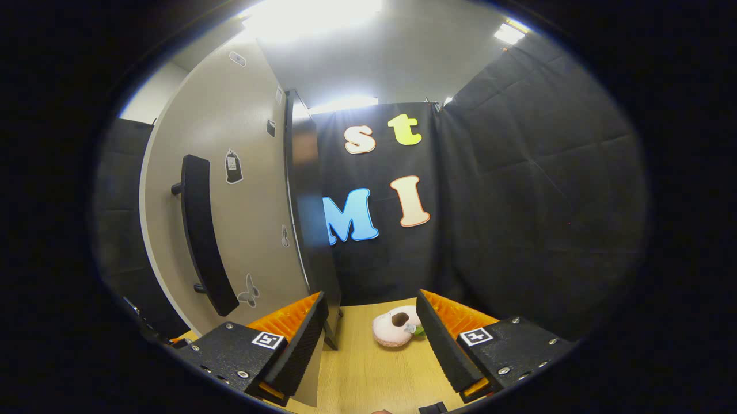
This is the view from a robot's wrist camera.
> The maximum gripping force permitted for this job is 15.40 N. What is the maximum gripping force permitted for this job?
The maximum permitted gripping force is 15.40 N.
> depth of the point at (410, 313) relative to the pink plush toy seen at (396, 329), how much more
0.069 metres
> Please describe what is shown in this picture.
A wide-angle view shows a two-jawed gripper over a light wooden surface with a soft-looking pale pink object on it, beside an open pale door with a black handle and in front of black fabric bearing colorful letters.
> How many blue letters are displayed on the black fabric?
One blue letter.
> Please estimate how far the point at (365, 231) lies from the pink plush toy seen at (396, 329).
0.605 metres
